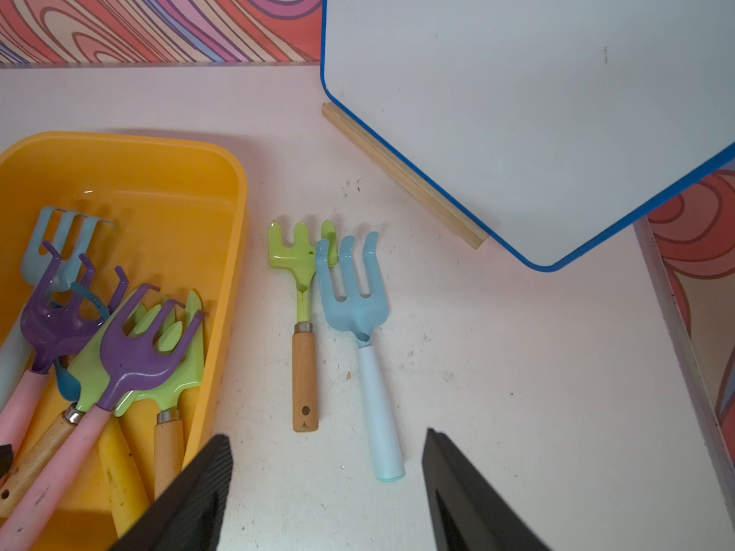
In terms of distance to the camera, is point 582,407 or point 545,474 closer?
point 545,474

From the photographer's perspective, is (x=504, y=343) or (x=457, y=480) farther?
(x=504, y=343)

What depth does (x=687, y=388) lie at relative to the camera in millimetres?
326

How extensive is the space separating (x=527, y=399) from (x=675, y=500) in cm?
13.1

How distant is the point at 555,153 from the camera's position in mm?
227

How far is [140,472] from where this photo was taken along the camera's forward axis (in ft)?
0.814

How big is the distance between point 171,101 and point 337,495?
0.467 meters

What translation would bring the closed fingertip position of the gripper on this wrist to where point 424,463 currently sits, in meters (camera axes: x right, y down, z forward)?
(0.028, 0.005, 0.006)

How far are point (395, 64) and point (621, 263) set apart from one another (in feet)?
0.996

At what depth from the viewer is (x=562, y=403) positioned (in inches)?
12.11

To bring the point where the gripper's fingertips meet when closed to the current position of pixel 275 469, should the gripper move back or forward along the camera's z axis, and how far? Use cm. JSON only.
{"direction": "forward", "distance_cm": 16.9}

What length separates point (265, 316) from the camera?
0.996 ft

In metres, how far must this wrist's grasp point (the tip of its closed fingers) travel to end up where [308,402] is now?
0.180

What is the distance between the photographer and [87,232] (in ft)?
0.938

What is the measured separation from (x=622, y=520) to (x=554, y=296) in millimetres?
179

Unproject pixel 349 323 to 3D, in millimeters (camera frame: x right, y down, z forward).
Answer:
(-19, 44, 298)

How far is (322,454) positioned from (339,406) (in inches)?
1.58

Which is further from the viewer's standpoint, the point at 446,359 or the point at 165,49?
the point at 165,49

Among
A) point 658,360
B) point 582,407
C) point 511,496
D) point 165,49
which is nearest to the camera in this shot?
point 511,496

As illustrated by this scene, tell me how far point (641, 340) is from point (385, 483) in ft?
0.919

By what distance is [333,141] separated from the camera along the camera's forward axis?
379 mm

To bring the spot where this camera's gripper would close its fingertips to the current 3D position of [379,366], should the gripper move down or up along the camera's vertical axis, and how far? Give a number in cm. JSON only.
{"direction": "down", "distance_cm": 2.7}

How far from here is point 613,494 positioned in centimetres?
28.8

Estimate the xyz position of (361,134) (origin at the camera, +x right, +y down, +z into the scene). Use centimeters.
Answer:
(-0.8, -14.2, 33.3)

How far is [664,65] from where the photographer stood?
0.170 metres

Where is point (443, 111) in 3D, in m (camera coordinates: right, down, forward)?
(0.061, -0.127, 0.265)

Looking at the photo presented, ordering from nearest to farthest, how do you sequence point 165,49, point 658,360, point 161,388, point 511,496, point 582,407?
point 161,388
point 511,496
point 582,407
point 658,360
point 165,49
